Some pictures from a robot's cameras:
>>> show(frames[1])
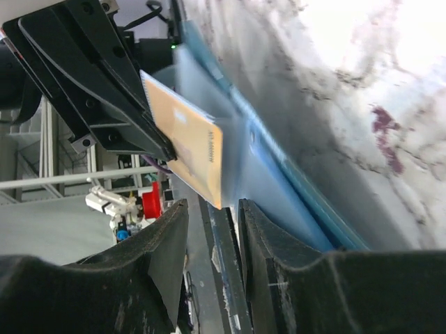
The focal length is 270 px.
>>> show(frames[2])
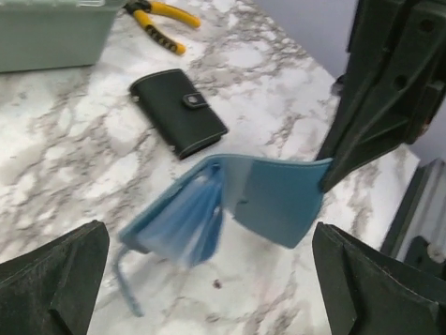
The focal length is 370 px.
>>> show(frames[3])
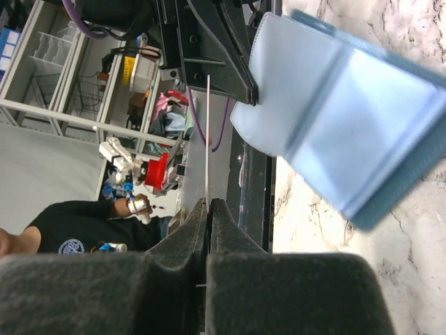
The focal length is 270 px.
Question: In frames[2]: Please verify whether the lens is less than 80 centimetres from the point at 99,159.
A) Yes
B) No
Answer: A) Yes

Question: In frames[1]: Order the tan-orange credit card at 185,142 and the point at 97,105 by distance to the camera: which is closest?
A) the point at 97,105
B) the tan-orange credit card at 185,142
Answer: B) the tan-orange credit card at 185,142

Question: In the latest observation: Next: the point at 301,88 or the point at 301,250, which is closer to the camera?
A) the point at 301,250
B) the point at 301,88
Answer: B) the point at 301,88

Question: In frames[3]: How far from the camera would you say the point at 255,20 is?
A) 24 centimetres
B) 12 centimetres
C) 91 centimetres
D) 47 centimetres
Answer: D) 47 centimetres

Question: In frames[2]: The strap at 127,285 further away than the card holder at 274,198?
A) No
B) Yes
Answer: B) Yes

